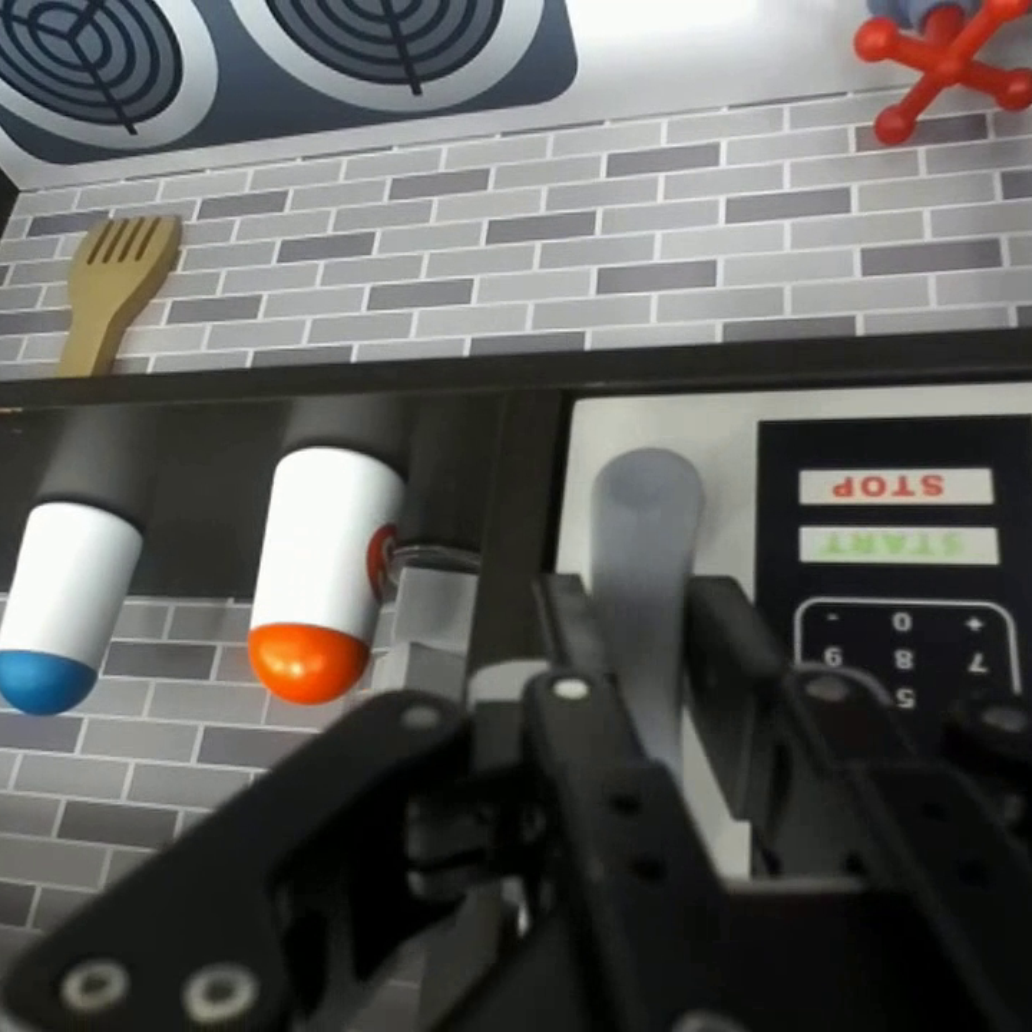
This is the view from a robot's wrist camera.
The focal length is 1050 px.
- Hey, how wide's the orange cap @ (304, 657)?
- The orange cap @ (304, 657): about 18 mm.
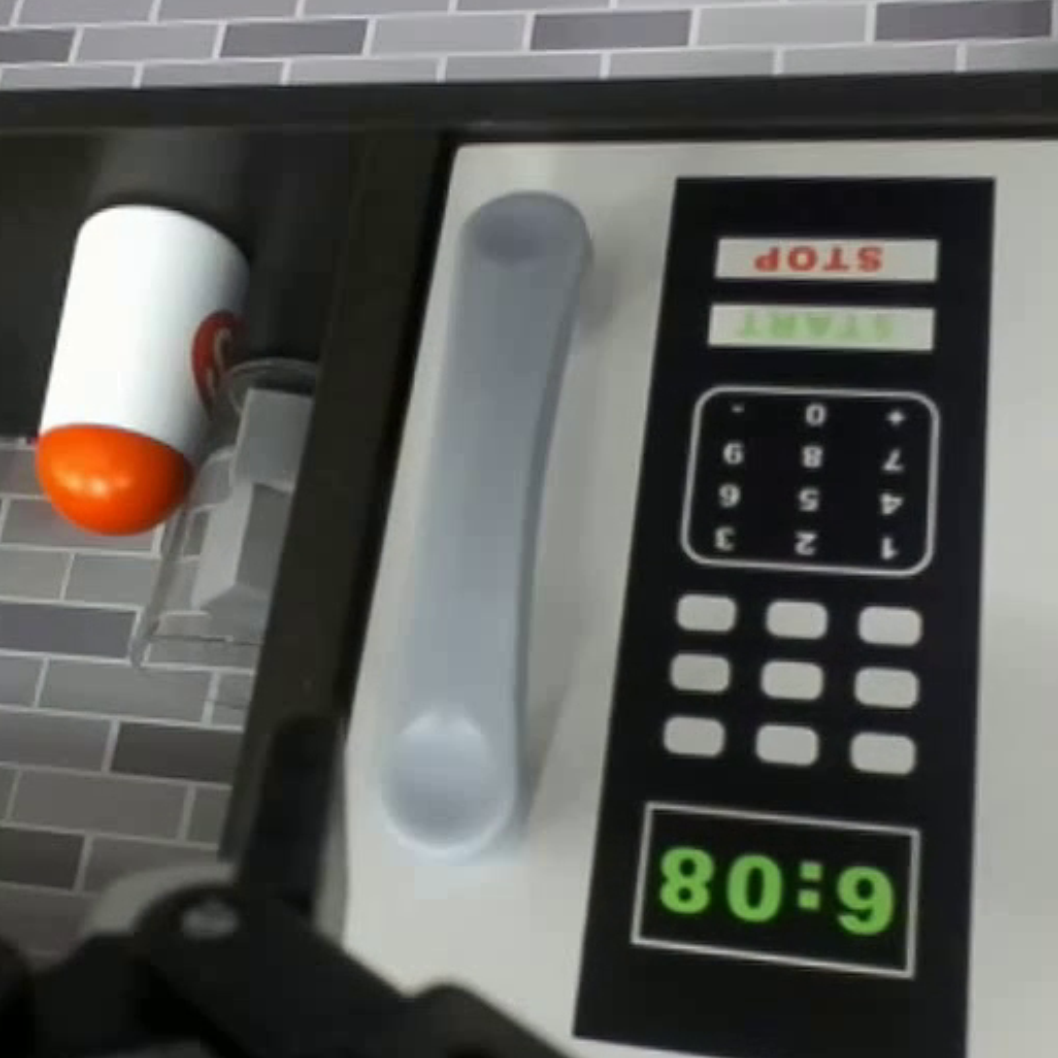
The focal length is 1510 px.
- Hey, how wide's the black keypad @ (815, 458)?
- The black keypad @ (815, 458): about 34 mm.
